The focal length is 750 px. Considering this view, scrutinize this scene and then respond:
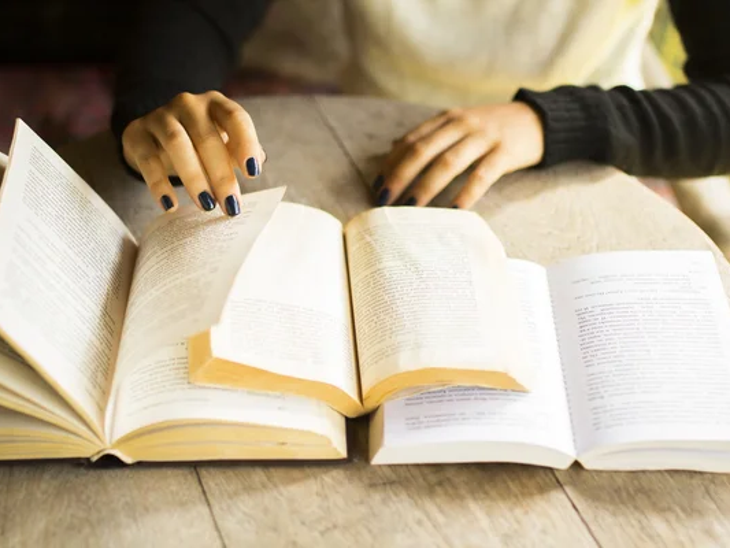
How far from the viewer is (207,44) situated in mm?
1026

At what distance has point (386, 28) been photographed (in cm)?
112

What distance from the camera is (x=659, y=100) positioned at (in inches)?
36.9

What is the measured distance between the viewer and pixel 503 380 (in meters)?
0.60

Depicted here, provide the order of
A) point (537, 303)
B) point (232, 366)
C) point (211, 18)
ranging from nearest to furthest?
1. point (232, 366)
2. point (537, 303)
3. point (211, 18)

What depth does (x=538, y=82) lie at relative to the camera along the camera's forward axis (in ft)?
3.76

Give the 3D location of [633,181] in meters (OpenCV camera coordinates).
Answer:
(0.32, -0.11, 0.90)

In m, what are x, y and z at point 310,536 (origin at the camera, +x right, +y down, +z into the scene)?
(-0.04, 0.20, 0.58)

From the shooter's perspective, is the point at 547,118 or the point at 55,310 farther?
the point at 547,118

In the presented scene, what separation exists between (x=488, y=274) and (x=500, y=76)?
1.87 feet

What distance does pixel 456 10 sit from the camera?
43.3 inches

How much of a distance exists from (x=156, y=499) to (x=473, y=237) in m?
0.36

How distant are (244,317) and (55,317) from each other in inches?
5.6

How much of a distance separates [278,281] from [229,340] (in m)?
0.09

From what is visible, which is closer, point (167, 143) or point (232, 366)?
point (232, 366)

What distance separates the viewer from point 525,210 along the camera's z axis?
853mm

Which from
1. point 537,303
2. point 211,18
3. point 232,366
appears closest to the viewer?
point 232,366

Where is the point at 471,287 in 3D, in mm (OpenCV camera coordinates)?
(93, 11, 653)

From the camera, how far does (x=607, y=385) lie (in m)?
0.64

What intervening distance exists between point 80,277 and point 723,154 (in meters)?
0.77

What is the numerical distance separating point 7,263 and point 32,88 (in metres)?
1.22

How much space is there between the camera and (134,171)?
855 mm

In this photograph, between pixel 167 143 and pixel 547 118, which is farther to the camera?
pixel 547 118
